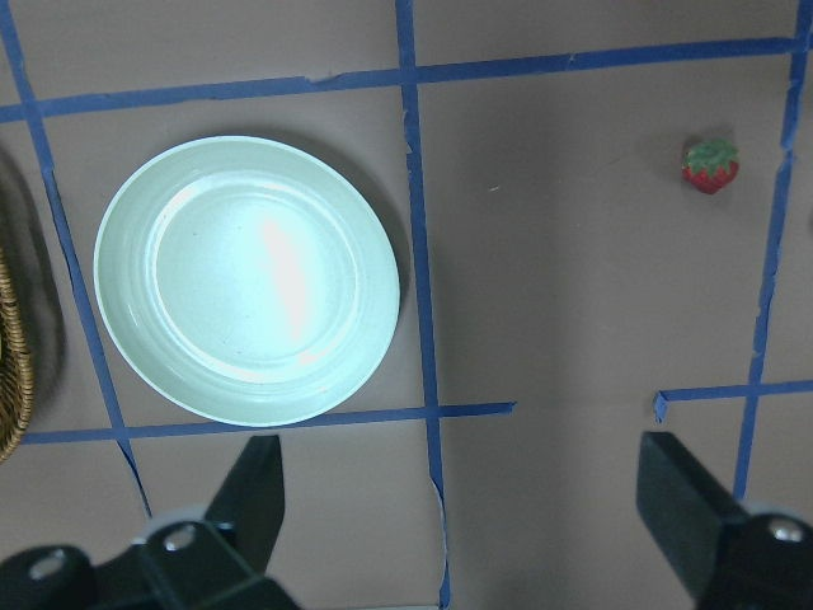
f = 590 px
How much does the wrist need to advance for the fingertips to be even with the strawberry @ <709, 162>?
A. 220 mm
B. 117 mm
A.
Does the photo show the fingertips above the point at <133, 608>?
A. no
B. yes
B.
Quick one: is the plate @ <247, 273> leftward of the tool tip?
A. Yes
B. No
A.
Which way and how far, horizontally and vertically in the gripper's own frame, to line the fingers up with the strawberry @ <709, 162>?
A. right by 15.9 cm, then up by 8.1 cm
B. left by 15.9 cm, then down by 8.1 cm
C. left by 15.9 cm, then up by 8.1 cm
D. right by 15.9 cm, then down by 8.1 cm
A.
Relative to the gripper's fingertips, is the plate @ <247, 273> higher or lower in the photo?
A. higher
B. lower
A.
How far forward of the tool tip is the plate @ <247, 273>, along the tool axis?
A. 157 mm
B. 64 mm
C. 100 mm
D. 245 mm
D.
